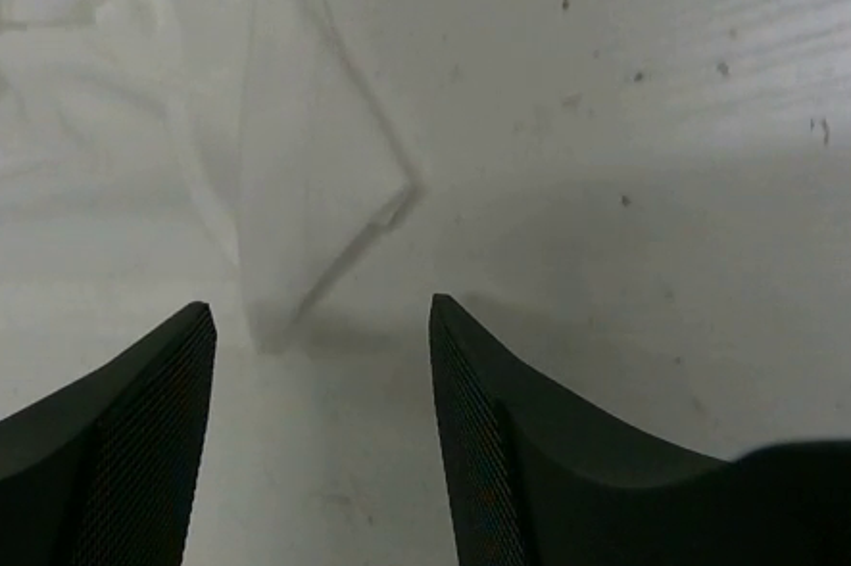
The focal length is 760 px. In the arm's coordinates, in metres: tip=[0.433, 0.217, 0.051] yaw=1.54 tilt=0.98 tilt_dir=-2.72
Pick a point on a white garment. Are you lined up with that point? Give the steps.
White garment: pixel (54, 85)
Where the gripper would land, going straight down: (388, 299)
Error right in the image ≈ -0.111 m
Error up in the image ≈ 0.059 m
Image right, in the arm's axes = (cos(yaw), sin(yaw)) = (cos(1.54), sin(1.54)) = (0.031, 1.000)
Image up, in the arm's axes = (-sin(yaw), cos(yaw)) = (-1.000, 0.031)
Move = error right × image right + error up × image up = -0.111 × (0.031, 1.000) + 0.059 × (-1.000, 0.031) = (-0.062, -0.109) m
New position = tip + move = (0.433, 0.217) + (-0.062, -0.109) = (0.371, 0.108) m
Length of the move = √((-0.062)² + (-0.109)²) = 0.125 m
Lined up (within 0.02 m)? 0.125 ≥ 0.02, so no
